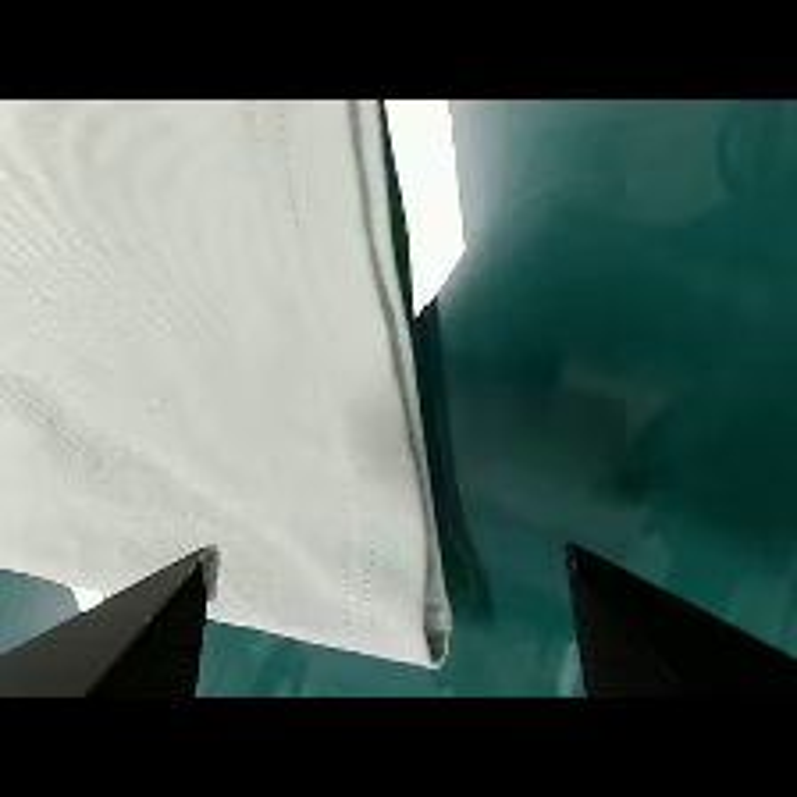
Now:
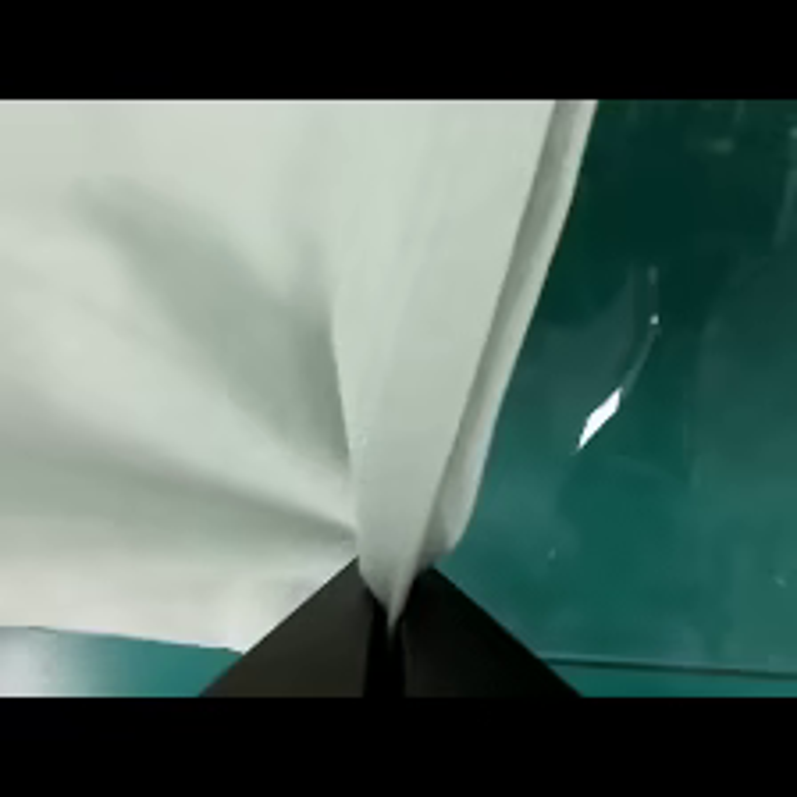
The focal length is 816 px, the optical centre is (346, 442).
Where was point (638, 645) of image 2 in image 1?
out of view
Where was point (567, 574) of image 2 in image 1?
out of view
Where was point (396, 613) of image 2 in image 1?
on the gripper
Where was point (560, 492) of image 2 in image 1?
out of view
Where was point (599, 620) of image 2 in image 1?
out of view
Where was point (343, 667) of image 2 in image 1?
on the gripper
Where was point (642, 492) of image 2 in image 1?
out of view
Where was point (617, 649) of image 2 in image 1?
out of view
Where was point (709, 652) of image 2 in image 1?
out of view
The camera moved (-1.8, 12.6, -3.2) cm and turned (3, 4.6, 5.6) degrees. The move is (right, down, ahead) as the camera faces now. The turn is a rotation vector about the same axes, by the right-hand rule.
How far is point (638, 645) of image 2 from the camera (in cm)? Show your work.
In image 1: out of view, so can't triangulate
Depth by eye: about 28.6 cm
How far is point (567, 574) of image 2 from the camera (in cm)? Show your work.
In image 1: out of view, so can't triangulate
Depth by eye: about 28.0 cm
